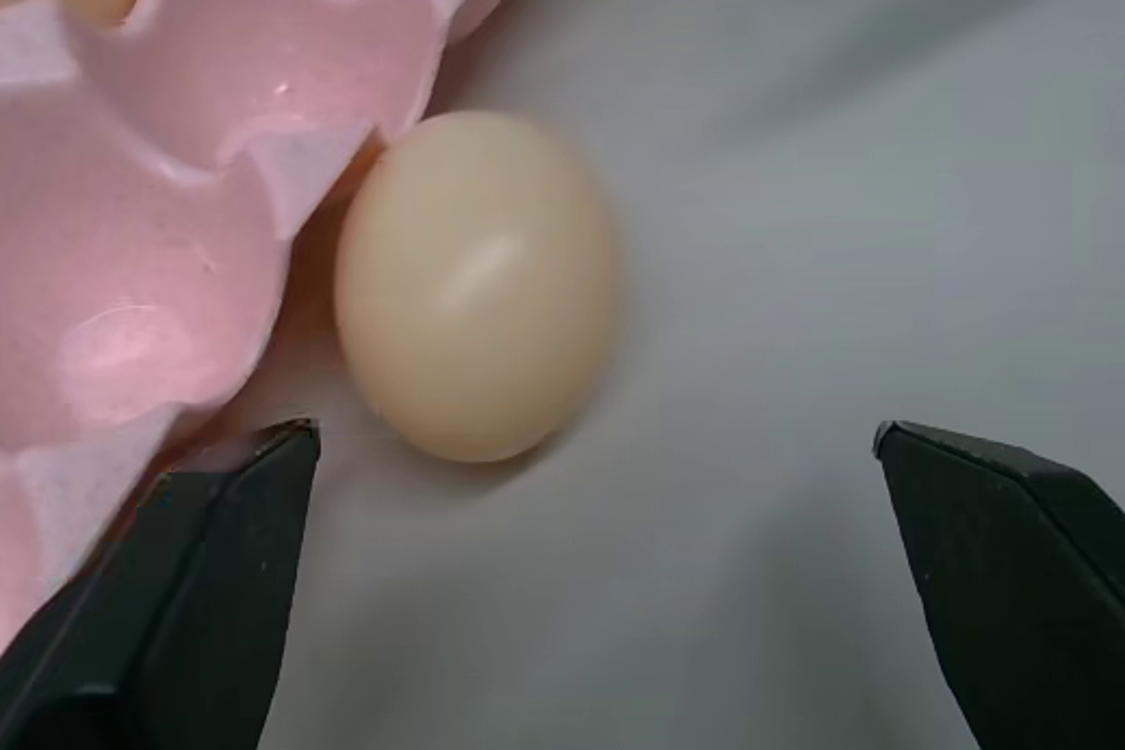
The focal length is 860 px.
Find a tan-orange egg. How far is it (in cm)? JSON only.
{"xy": [482, 267], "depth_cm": 10.6}
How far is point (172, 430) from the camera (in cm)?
9.5
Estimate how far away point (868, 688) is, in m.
0.101
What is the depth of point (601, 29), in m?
0.166
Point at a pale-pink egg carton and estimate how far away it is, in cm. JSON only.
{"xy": [81, 300], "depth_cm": 11.3}
